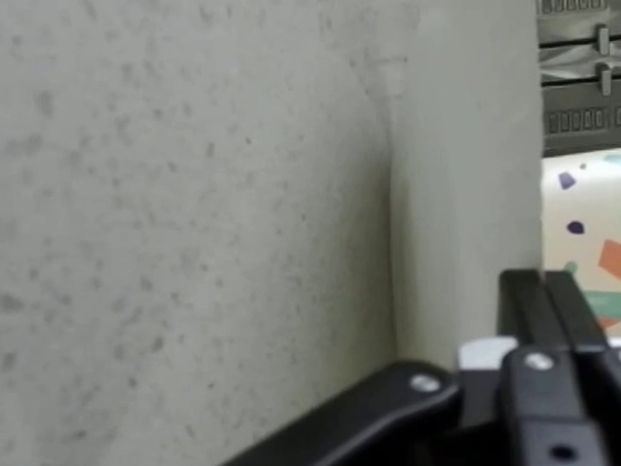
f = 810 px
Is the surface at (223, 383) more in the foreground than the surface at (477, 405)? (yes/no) No
